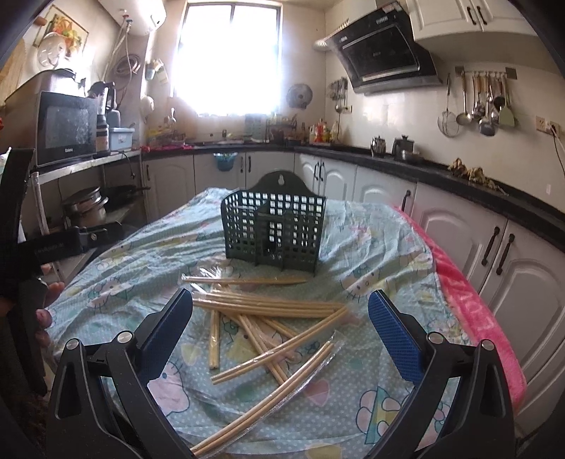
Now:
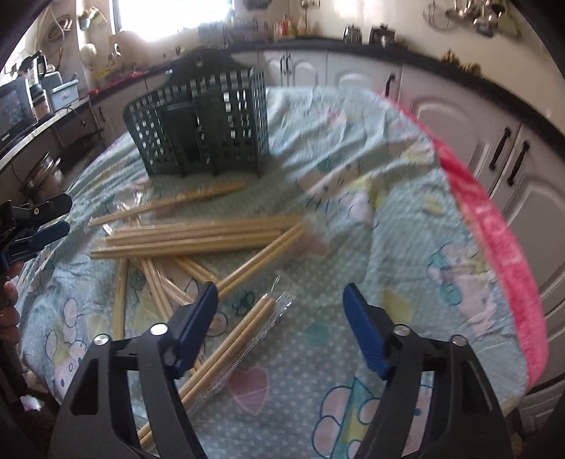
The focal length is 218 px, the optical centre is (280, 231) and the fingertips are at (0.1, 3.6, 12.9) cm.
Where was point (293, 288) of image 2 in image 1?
[343, 339]
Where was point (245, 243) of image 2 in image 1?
[312, 315]
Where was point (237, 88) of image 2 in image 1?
[305, 209]
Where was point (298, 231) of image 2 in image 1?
[343, 311]
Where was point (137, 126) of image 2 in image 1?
[228, 217]
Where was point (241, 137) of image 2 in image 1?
[307, 247]
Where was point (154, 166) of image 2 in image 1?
[232, 250]
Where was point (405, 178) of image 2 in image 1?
[409, 281]
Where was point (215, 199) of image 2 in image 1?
[286, 286]
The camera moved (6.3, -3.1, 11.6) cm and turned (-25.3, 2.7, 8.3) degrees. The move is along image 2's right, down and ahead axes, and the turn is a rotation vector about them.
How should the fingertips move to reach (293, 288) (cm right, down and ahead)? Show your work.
Match in image 1: (343, 339)
Lens distortion: too large to triangulate
Depth by eye ~ 15.2 cm
Right of the camera = (x - centre x) * depth / focal length = (293 - 280) * 15.2 / 218 = 0.9 cm
Down from the camera = (y - centre y) * depth / focal length = (288 - 231) * 15.2 / 218 = 4.0 cm
From the fingertips = (right, down, depth) - fingertips = (0.9, 4.0, 15.2) - (0.1, 3.6, 12.9) = (0.8, 0.4, 2.3) cm
Would closing now pinch that exact spot? no
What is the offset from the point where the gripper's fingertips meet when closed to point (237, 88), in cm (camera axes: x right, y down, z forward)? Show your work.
Match in image 1: (305, 209)
Lens distortion: too large to triangulate
Depth by eye ~ 17.1 cm
Right of the camera ~ -4.1 cm
Down from the camera ~ -13.7 cm
From the fingertips = (right, down, depth) - fingertips = (-4.1, -13.7, 17.1) - (0.1, 3.6, 12.9) = (-4.2, -17.3, 4.2) cm
Would closing now pinch that exact spot? no
